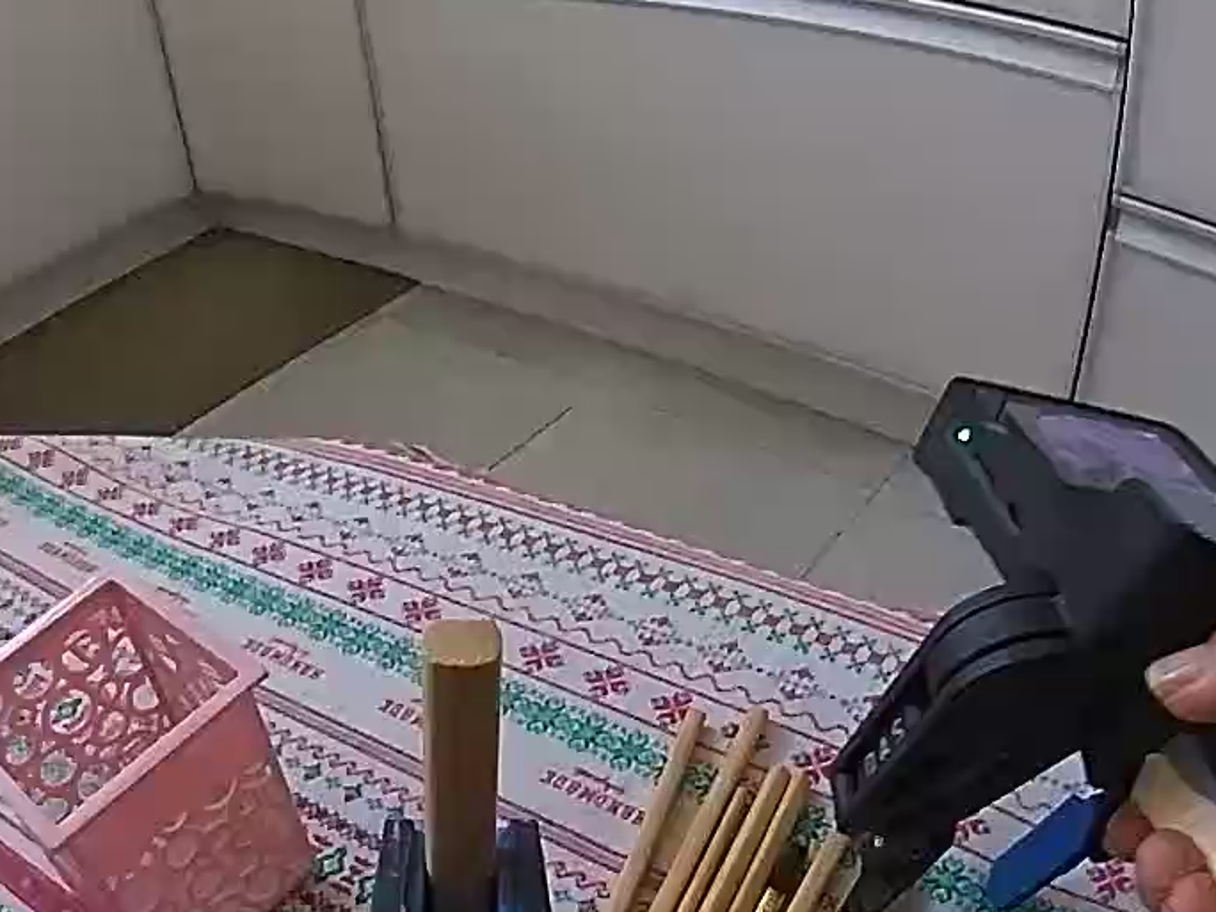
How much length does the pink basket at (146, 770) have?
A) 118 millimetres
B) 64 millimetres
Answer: A) 118 millimetres
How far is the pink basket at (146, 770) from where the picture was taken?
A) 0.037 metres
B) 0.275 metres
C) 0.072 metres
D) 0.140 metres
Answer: B) 0.275 metres
